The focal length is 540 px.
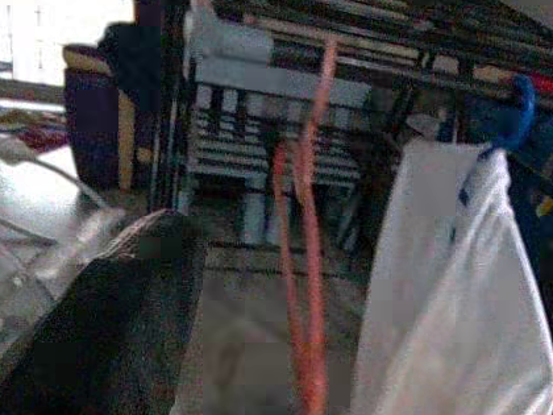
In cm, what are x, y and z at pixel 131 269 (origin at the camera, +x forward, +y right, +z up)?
(7.8, -2.0, -0.9)

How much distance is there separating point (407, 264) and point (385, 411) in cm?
15.0

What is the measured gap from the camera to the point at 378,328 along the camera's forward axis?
1.862 ft

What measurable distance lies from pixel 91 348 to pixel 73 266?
3.860 feet

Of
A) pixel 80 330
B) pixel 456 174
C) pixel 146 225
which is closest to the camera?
pixel 80 330

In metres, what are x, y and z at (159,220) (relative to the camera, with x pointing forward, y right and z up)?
(0.097, -0.020, -0.002)

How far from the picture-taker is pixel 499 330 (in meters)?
0.442

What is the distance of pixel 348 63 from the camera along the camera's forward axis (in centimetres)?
42.8

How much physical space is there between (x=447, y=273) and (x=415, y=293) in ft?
0.170

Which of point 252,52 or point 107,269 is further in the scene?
point 252,52

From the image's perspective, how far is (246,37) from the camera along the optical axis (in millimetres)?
396

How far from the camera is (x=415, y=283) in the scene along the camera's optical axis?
1.711 feet

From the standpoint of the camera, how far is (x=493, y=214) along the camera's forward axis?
0.457 metres

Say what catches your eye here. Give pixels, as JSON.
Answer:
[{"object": "blue hanger", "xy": [526, 111]}, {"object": "orange hangers", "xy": [307, 250]}]

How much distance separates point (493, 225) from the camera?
45.7 centimetres

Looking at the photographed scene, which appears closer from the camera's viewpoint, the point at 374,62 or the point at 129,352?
the point at 129,352

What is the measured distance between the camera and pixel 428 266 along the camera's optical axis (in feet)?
1.674

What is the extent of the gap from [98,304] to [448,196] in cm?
48.2
